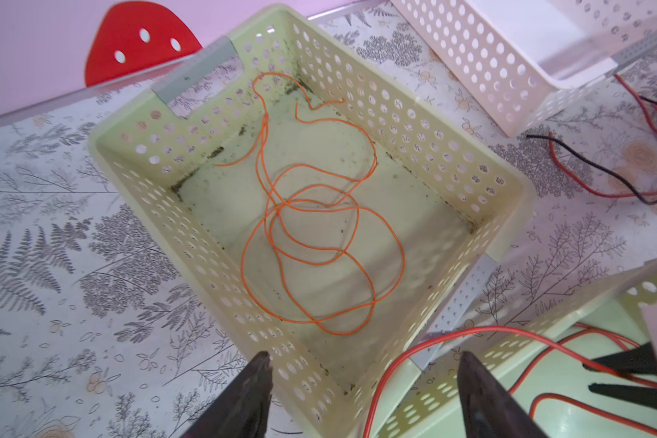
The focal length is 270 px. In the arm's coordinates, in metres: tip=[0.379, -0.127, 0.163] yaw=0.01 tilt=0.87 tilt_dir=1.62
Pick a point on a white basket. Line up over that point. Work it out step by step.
White basket: at (531, 27)
Where the gripper would land: (371, 347)
Offset right in the picture ≈ 0.221 m
Offset up in the picture ≈ 0.364 m
Picture right, in the arm's axes = (cos(yaw), sin(yaw)) = (cos(0.01), sin(0.01)) = (1.000, 0.010)
Picture up, in the arm's axes = (-sin(yaw), cos(yaw)) = (-0.010, 1.000)
Move = offset right * picture right + offset up * picture up = 0.221 * (1.000, 0.010) + 0.364 * (-0.010, 1.000) = (0.217, 0.366) m
New position = tip + move = (0.379, -0.127) + (0.217, 0.366) = (0.596, 0.239) m
Distance to move = sqrt(0.217^2 + 0.366^2) = 0.425 m
Lined up before the move (within 0.02 m)? 0.425 >= 0.02, so no
